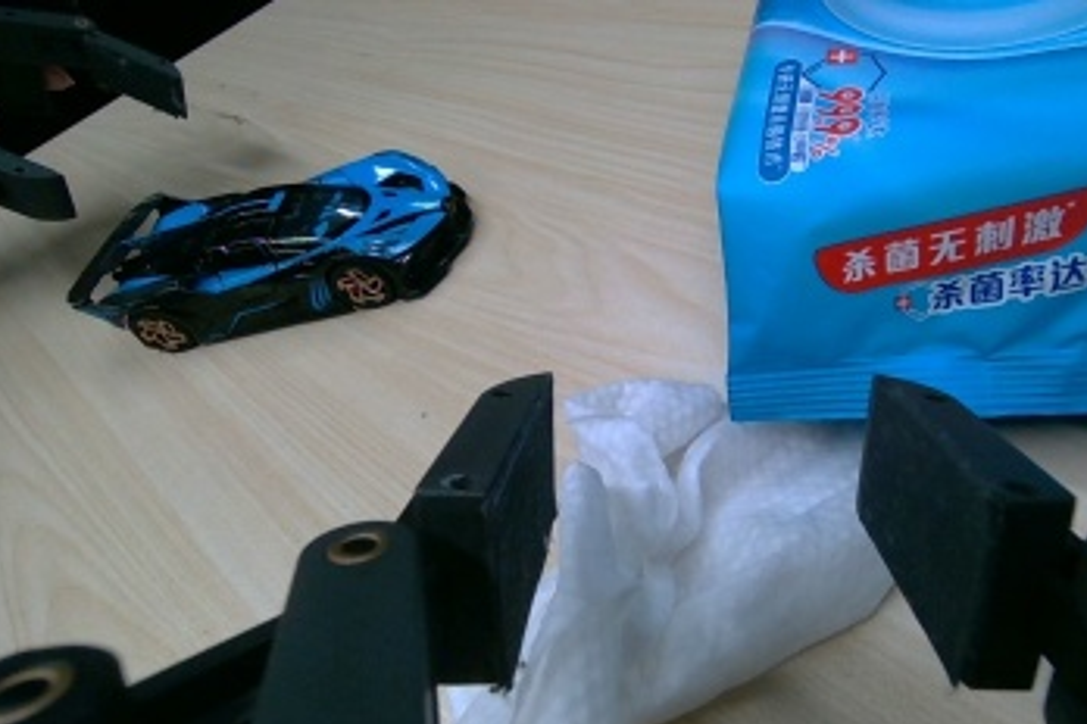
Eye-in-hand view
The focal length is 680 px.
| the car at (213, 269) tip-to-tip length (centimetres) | 15.7 |
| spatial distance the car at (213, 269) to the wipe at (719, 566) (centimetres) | 22.4 |
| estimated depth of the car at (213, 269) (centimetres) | 25.3 |
